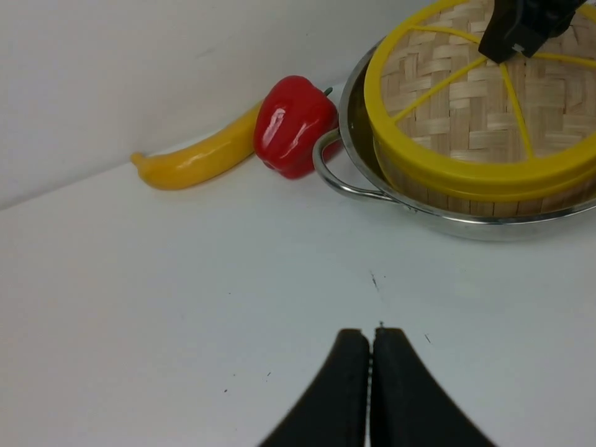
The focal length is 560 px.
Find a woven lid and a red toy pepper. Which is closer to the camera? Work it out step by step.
Woven lid: pixel (486, 117), depth ~ 42.5 cm
Red toy pepper: pixel (293, 124), depth ~ 51.7 cm
Depths: 42.5 < 51.7
Closer: woven lid
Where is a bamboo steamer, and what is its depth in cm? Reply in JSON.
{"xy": [505, 201], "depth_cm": 41.7}
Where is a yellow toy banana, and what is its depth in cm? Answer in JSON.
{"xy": [194, 161], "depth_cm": 55.3}
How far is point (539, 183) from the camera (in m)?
0.40
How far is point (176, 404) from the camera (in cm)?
43.9
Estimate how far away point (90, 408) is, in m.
0.45
